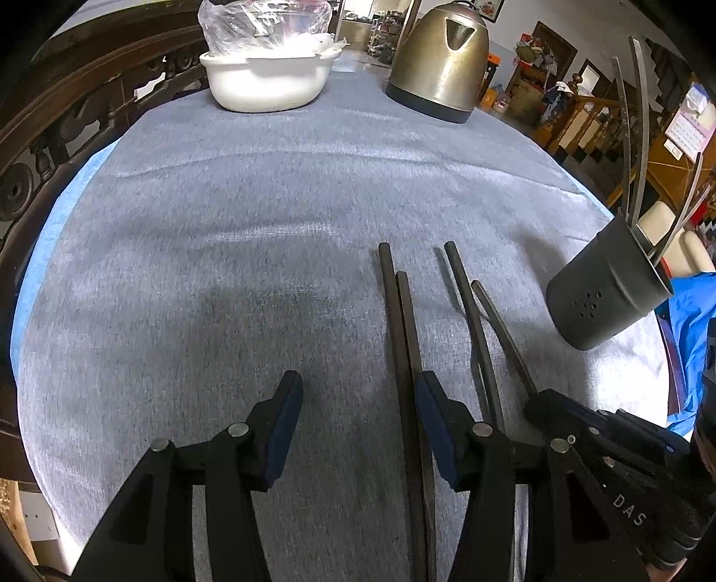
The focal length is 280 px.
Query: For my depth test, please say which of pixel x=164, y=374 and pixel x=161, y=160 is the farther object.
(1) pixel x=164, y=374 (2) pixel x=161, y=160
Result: 2
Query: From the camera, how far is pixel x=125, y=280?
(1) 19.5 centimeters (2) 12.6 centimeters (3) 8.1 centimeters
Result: 2
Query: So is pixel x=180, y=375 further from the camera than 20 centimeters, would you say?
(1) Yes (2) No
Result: 2
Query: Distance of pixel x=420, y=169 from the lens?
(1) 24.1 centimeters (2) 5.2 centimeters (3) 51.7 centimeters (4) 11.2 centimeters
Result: 1
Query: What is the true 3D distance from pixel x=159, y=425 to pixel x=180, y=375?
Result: 2.9 centimeters
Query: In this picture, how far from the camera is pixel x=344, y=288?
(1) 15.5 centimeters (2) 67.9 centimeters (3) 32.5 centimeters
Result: 1
